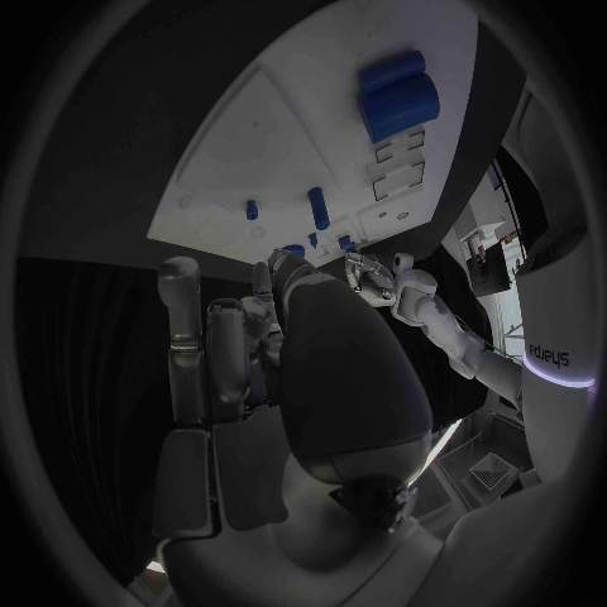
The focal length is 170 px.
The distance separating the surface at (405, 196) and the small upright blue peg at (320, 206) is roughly 15.6 centimeters.
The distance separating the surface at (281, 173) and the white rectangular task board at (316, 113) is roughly 5.5 centimeters.
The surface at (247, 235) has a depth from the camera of 24.7 centimeters.
